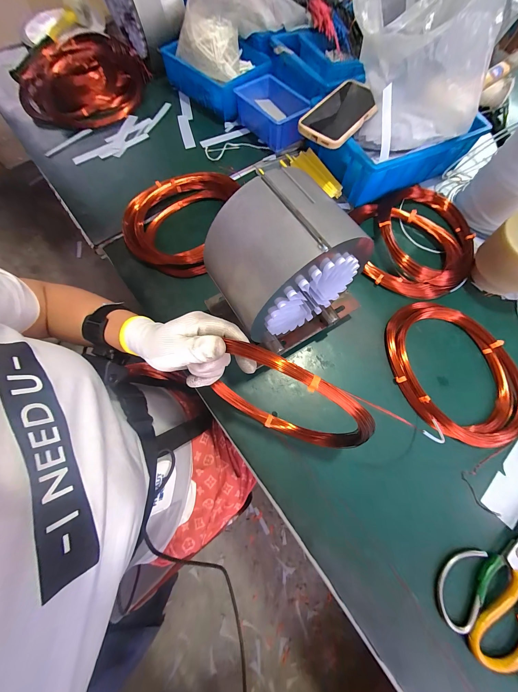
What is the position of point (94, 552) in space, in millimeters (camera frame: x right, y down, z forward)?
(-130, 162, 194)

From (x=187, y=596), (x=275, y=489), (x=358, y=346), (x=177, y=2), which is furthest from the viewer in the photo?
(x=187, y=596)

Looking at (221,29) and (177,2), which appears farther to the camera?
(177,2)

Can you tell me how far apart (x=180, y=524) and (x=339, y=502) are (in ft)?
0.865

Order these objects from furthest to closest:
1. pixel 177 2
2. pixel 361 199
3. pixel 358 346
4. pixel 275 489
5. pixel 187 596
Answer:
pixel 187 596 > pixel 177 2 > pixel 361 199 > pixel 358 346 > pixel 275 489

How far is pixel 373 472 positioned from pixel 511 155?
54.1 centimetres

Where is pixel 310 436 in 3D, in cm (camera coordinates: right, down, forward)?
(6.7, 11.8, 32.0)

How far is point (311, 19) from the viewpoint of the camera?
50.3cm

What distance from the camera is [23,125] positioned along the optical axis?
0.545m

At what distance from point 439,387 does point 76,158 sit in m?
0.783

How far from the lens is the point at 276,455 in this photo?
332mm

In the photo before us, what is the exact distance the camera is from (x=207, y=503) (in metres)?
0.404

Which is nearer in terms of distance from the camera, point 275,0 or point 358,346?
point 358,346

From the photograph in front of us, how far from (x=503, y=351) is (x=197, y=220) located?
552 mm

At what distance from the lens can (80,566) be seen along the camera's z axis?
185mm

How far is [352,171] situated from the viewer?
44.0 centimetres

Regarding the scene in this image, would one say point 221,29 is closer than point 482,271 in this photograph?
No

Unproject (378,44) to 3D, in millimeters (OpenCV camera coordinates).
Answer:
(173, -435, 355)

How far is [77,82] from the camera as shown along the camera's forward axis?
56.1cm

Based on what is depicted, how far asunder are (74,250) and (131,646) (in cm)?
167.7

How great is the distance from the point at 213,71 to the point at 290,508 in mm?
811

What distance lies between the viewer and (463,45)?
12.53 inches

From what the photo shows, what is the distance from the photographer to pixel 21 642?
0.146 m
